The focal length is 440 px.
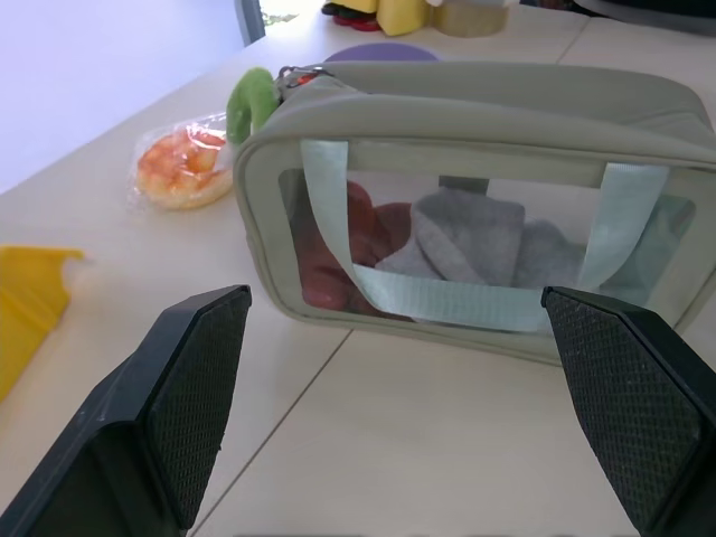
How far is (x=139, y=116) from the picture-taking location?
20.90 inches

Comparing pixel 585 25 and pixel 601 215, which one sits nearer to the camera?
pixel 601 215

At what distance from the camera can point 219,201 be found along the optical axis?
420 millimetres

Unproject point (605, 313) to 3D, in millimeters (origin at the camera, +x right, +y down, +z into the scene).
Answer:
(44, 8, 78)

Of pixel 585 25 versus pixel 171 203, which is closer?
pixel 171 203

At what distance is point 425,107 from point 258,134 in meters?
0.083

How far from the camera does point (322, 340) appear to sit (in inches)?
12.20

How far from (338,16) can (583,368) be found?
0.712m

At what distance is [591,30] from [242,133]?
58.5cm

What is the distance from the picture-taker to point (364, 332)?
31.1 cm

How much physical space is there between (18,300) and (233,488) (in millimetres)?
209

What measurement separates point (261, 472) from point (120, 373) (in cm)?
21.4

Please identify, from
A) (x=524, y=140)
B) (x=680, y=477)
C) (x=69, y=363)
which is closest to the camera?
(x=680, y=477)

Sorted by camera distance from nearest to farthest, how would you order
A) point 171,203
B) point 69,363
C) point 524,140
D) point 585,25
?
point 524,140 < point 69,363 < point 171,203 < point 585,25

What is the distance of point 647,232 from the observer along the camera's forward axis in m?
0.210

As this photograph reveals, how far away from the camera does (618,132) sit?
18.6cm

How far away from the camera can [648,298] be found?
0.760 ft

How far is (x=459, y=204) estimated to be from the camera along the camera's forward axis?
0.295 m

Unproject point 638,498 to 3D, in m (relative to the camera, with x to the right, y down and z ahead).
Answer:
(0.044, 0.036, 0.068)

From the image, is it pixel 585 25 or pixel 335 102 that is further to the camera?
pixel 585 25

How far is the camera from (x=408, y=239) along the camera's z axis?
0.936 feet

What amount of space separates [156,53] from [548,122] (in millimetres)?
817

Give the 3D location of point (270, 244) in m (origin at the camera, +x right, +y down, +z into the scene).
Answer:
(-0.053, -0.016, 0.270)
